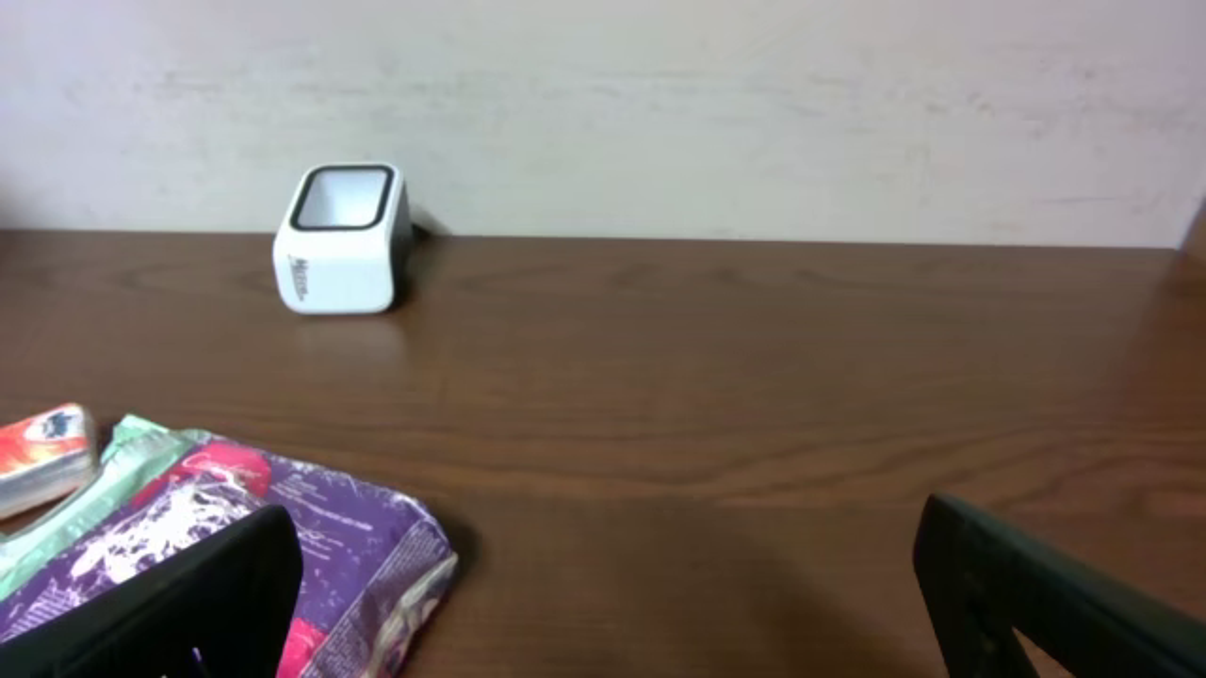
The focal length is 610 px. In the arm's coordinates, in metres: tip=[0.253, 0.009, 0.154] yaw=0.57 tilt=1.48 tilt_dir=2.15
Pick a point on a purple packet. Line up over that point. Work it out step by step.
Purple packet: pixel (379, 558)
Spot straight below the gripper: below the picture
Offset right in the picture ≈ -0.081 m
Offset up in the picture ≈ 0.085 m
Picture right, in the arm's axes = (cos(yaw), sin(yaw)) = (cos(0.57), sin(0.57)) = (0.842, 0.540)
Picture up, in the arm's axes = (-sin(yaw), cos(yaw)) = (-0.540, 0.842)
Move = offset right × picture right + offset up × picture up = -0.081 × (0.842, 0.540) + 0.085 × (-0.540, 0.842) = (-0.114, 0.028) m
New position = tip + move = (0.253, 0.009) + (-0.114, 0.028) = (0.139, 0.037) m
Length of the move = √((-0.114)² + 0.028²) = 0.117 m
Lined up before the move (within 0.02 m)? 0.117 ≥ 0.02, so no
